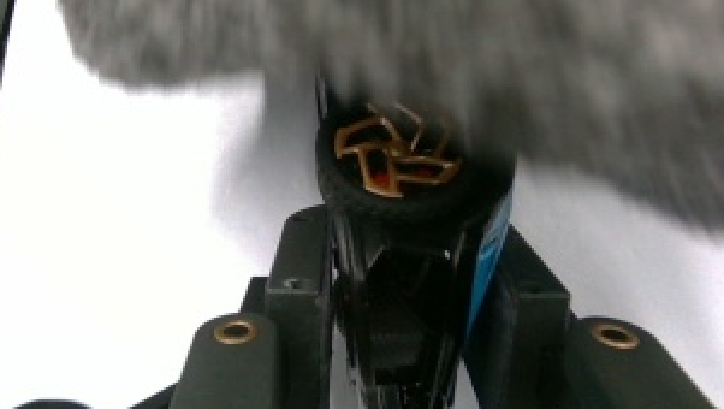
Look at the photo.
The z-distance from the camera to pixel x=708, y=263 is 12.8 centimetres.
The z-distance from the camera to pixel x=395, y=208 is 7.3 centimetres.
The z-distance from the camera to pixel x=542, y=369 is 7.3 centimetres.
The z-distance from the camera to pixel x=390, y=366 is 8.1 centimetres.
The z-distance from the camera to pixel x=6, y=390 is 11.6 centimetres.
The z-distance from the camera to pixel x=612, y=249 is 13.0 centimetres.
